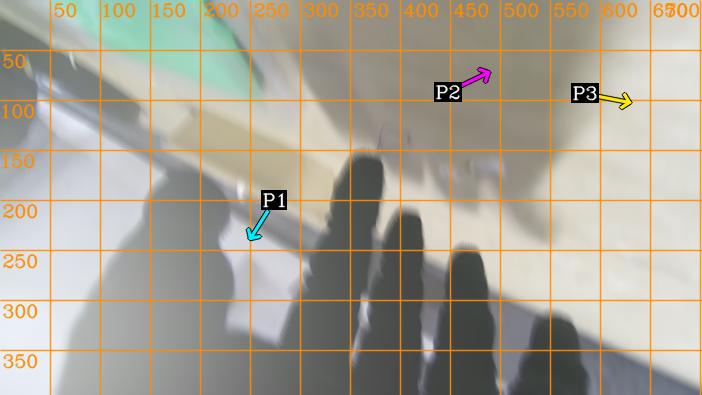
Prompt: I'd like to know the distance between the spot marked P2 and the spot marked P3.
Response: 3.1 cm or so.

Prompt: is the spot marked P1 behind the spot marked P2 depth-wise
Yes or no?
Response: Yes

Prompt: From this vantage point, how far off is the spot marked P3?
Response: Estimated at 6.5 cm.

